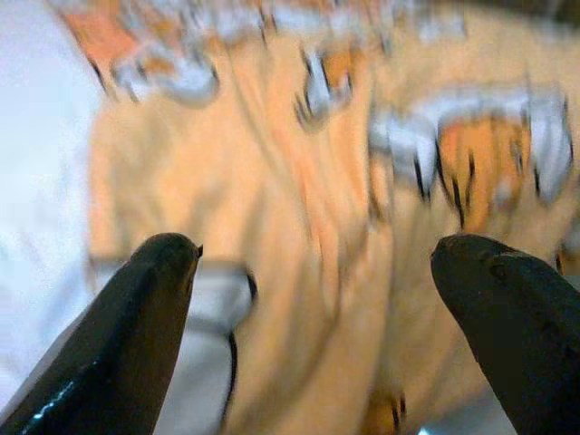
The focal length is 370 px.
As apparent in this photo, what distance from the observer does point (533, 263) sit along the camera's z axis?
0.072 metres

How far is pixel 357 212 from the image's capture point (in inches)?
12.37

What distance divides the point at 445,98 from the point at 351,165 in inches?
7.34

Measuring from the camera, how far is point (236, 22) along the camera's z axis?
669 millimetres

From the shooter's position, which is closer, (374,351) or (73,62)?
(374,351)

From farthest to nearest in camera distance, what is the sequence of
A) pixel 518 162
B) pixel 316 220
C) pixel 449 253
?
pixel 518 162 > pixel 316 220 > pixel 449 253

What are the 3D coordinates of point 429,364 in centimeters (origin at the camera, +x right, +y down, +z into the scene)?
(15.2, 16.5, 40.1)

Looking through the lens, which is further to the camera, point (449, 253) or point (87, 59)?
point (87, 59)

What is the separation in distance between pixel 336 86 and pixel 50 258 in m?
0.334

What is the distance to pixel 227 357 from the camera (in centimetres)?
26.1

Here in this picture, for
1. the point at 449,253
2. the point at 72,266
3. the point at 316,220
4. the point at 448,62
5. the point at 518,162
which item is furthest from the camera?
the point at 448,62

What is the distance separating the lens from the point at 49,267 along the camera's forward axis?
25.1cm

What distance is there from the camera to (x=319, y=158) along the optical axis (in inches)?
13.19

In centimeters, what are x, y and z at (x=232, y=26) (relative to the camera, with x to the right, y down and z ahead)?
(-10.1, -32.8, 63.9)

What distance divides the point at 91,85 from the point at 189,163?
9.88 inches

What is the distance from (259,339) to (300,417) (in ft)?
0.309

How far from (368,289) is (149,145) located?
0.225m

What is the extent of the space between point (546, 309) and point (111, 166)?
29.8 cm

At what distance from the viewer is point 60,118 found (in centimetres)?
39.5

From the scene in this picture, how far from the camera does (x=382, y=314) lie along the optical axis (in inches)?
12.30

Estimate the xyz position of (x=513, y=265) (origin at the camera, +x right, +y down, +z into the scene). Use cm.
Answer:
(4.4, 1.0, 7.3)

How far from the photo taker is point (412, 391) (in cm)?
40.8
